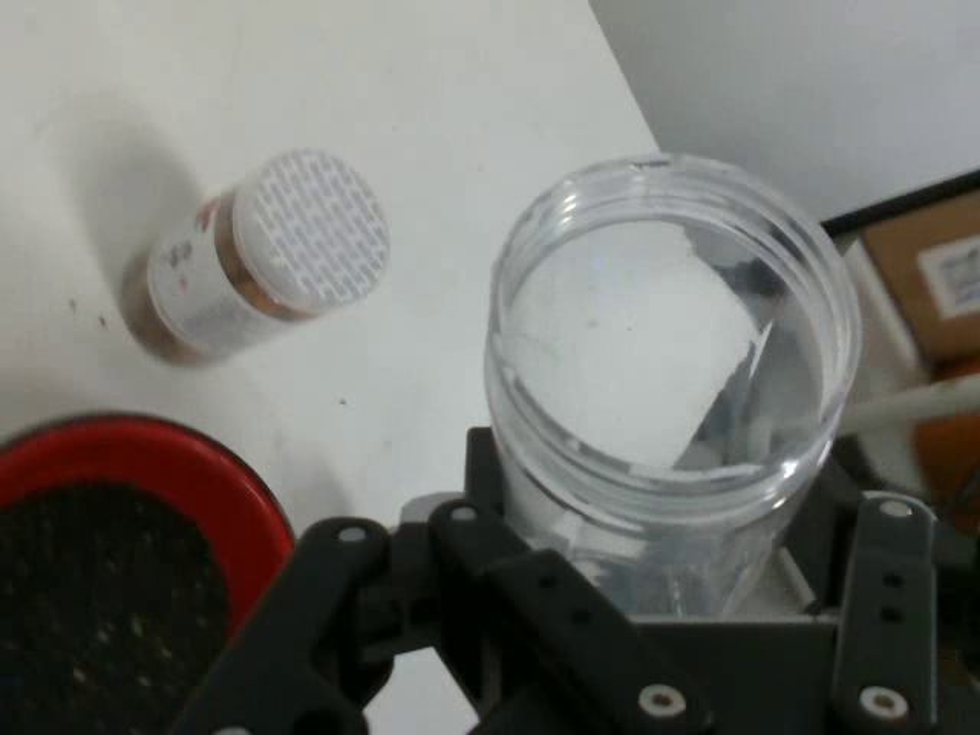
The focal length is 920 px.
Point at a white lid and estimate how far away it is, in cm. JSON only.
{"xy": [308, 221], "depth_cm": 36.3}
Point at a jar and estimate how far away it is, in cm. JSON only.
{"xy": [284, 248], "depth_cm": 35.1}
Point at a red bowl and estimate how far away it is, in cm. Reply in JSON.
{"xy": [158, 455], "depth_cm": 37.2}
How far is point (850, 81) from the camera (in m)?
0.97
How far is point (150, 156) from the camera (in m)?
0.45
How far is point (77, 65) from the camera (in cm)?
43.3
